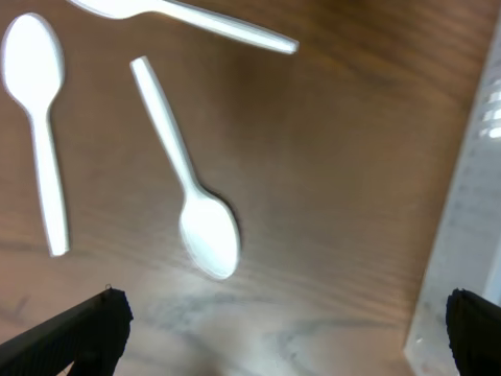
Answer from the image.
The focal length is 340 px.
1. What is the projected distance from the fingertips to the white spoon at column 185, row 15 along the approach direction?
Roughly 7.9 in ahead of the tips.
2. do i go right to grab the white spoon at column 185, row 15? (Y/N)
N
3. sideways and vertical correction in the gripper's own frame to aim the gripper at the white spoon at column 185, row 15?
The gripper should go 2.8 in left and 3.1 in up.
